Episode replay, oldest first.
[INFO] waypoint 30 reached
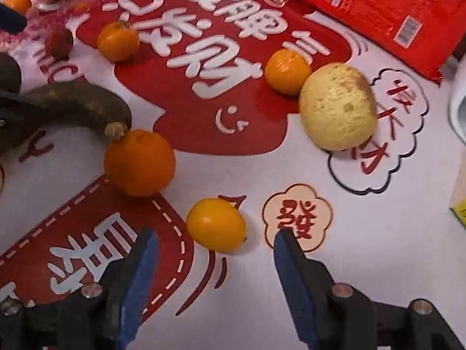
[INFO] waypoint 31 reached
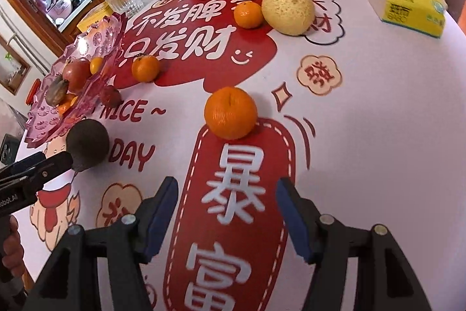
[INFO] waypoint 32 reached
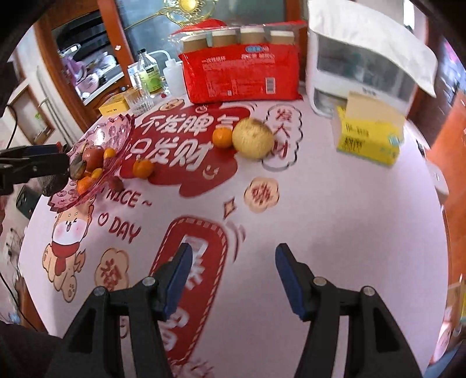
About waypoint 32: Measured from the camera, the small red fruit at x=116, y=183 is 282 millimeters away.
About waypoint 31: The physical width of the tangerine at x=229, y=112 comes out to 44 millimeters.
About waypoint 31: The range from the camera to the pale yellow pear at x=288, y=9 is 184 millimeters.
